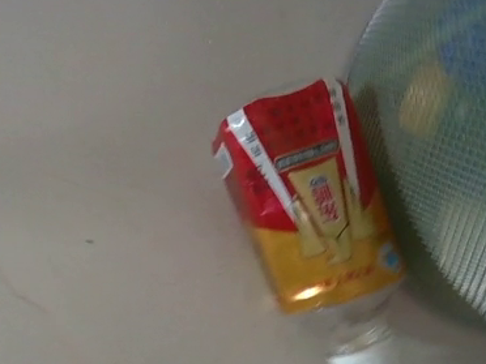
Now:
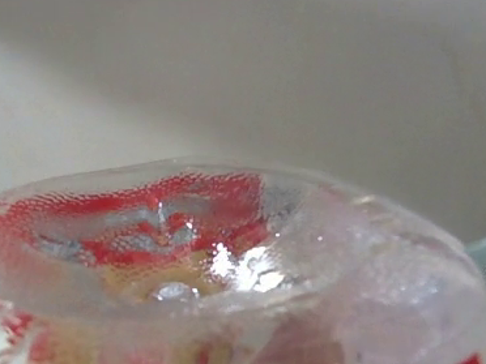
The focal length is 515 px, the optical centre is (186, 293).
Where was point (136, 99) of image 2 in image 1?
out of view
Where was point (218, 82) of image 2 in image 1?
out of view
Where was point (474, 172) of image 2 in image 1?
out of view
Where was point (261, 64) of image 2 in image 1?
out of view
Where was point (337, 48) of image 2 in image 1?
out of view
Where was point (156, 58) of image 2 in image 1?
out of view
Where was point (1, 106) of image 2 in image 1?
out of view
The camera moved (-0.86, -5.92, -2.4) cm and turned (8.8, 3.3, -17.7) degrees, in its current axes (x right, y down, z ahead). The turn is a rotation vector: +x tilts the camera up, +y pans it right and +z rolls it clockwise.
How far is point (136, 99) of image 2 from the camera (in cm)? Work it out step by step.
Match in image 1: out of view, so can't triangulate
Depth ≈ 30.3 cm
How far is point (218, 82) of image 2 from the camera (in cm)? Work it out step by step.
Match in image 1: out of view, so can't triangulate
Depth ≈ 31.5 cm
